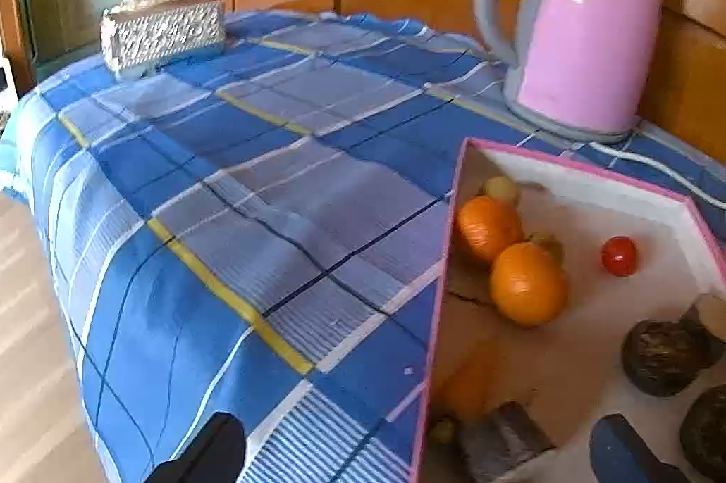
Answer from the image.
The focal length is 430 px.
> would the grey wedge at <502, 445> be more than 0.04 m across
no
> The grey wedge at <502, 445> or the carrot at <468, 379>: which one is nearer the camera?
the grey wedge
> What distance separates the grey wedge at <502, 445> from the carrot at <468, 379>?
approx. 3.5 cm
